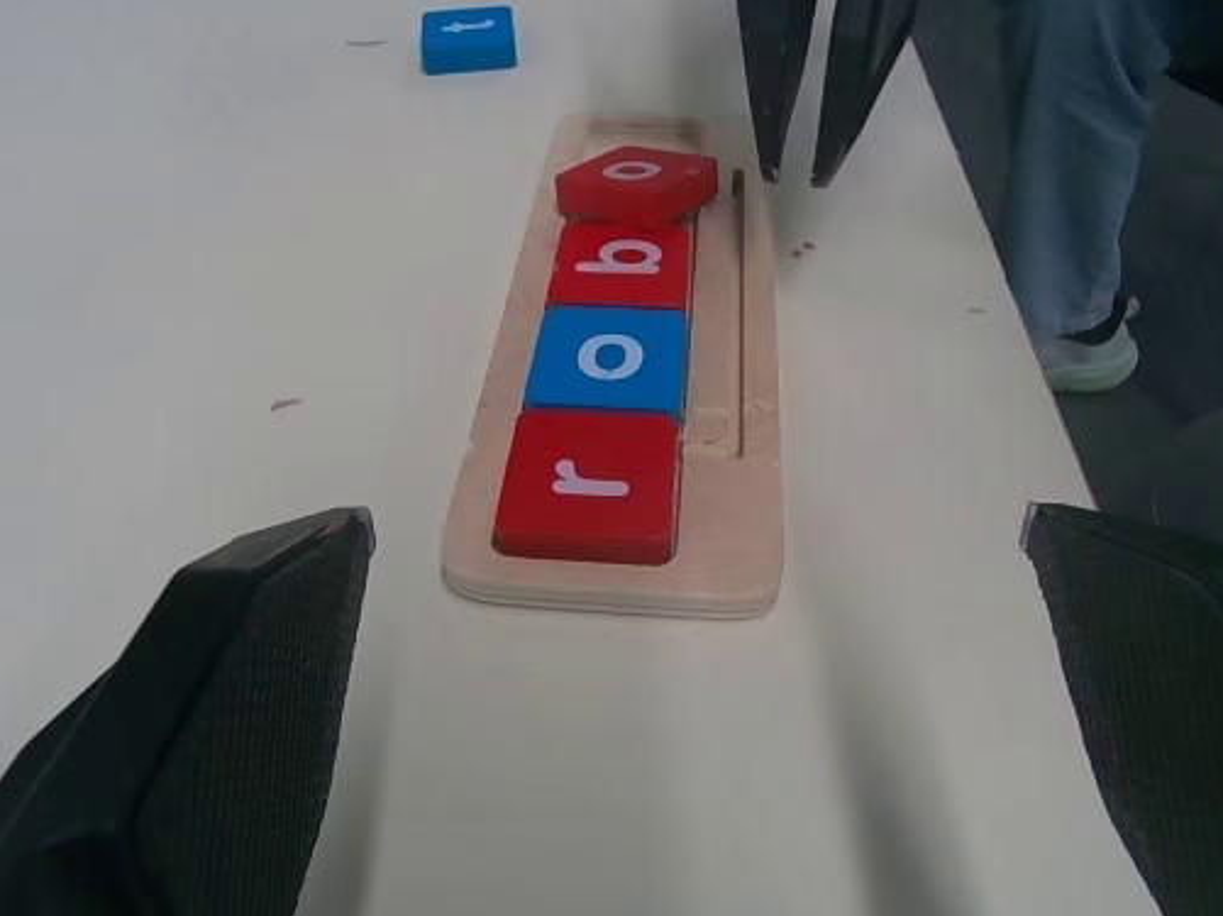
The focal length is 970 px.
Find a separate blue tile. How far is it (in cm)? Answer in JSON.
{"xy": [604, 360], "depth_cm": 19.7}
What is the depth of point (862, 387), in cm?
20.7
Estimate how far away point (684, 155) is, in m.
0.248
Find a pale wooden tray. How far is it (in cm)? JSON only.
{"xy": [723, 575], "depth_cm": 16.7}
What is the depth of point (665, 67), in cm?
31.3
